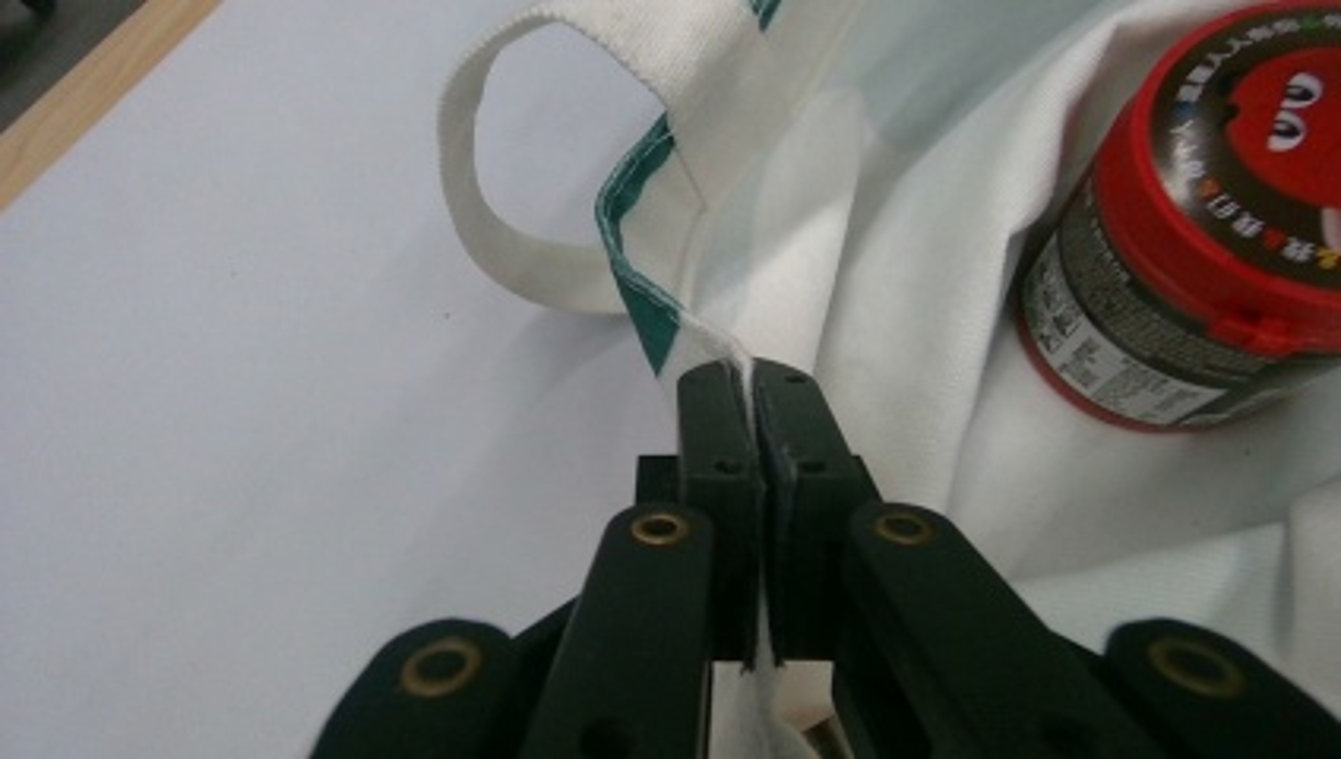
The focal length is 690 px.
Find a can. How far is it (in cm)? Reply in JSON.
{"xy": [1181, 289], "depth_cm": 12.2}
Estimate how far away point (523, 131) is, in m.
0.243
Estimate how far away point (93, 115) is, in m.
0.308
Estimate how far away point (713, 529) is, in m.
0.072
